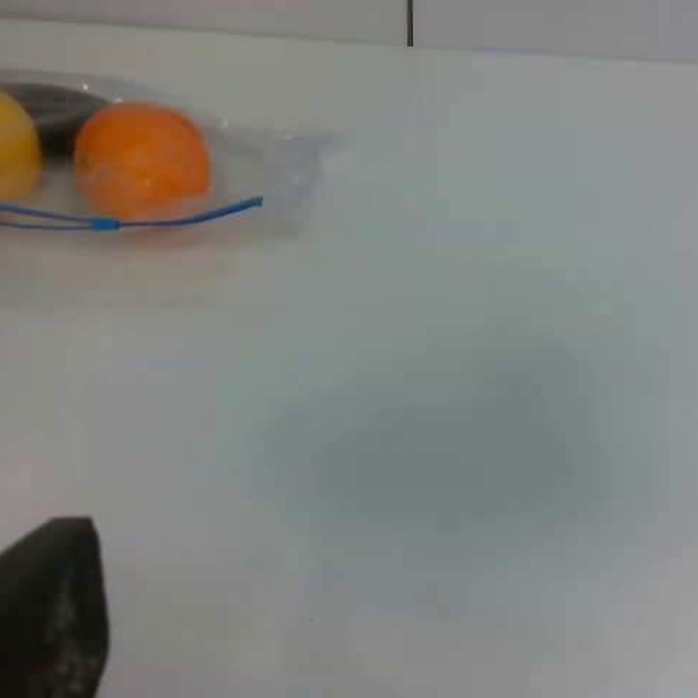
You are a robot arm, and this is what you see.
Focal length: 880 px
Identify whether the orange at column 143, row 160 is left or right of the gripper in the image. From what I can see, left.
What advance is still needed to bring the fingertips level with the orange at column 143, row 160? Around 41.6 centimetres forward.
